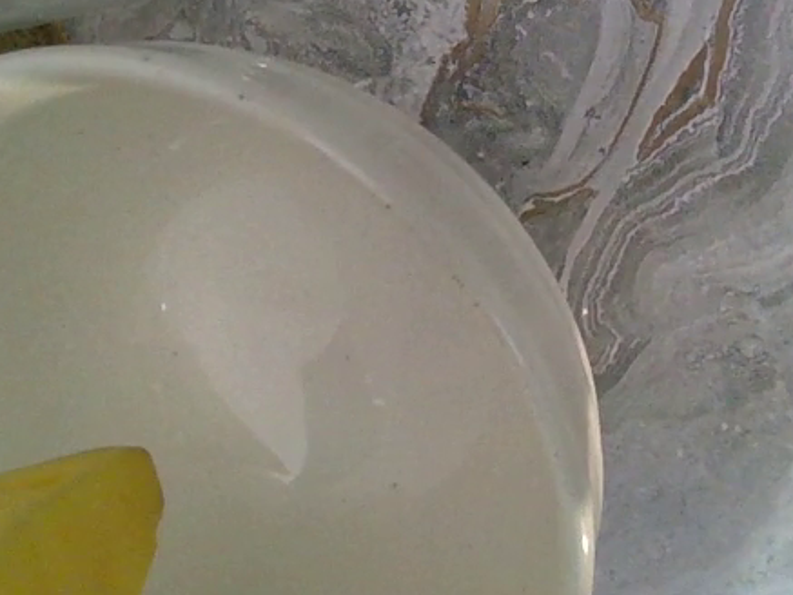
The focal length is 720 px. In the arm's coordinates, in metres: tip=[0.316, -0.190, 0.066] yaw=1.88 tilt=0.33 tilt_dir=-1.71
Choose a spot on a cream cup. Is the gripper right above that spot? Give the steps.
Cream cup: at (240, 367)
Going straight down, the gripper lands at: (587, 328)
Gap right in the picture ≈ -0.078 m
Gap up in the picture ≈ -0.017 m
Picture right, in the arm's axes = (cos(yaw), sin(yaw)) = (cos(1.88), sin(1.88)) = (-0.304, 0.953)
Picture up, in the arm's axes = (-sin(yaw), cos(yaw)) = (-0.953, -0.304)
Move = gap right · picture right + gap up · picture up = -0.078 · (-0.304, 0.953) + (-0.017) · (-0.953, -0.304) = (0.040, -0.069) m
New position = tip + move = (0.316, -0.190) + (0.040, -0.069) = (0.356, -0.259) m
Distance to move = √(0.040² + (-0.069)²) = 0.080 m
Lined up (within 0.02 m)? 0.080 ≥ 0.02, so no
